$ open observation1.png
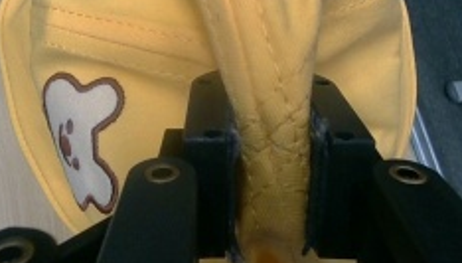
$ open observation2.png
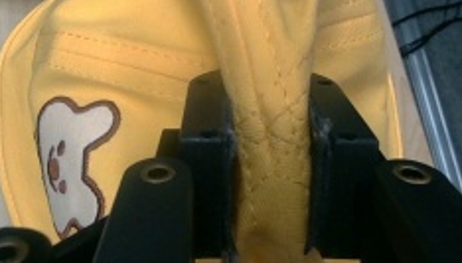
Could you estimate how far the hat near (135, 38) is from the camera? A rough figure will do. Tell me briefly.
The distance between the lens and the hat near (135, 38) is 117mm.
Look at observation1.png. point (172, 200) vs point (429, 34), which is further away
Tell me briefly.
Of the two, point (172, 200) and point (429, 34), the farther is point (429, 34).
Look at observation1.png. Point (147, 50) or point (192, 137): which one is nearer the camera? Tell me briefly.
Between point (147, 50) and point (192, 137), the one that comes first in depth is point (192, 137).
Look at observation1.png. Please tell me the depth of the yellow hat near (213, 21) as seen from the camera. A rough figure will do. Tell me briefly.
The yellow hat near (213, 21) is at a depth of 84mm.
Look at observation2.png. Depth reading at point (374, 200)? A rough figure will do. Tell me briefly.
The distance from the camera to point (374, 200) is 76mm.
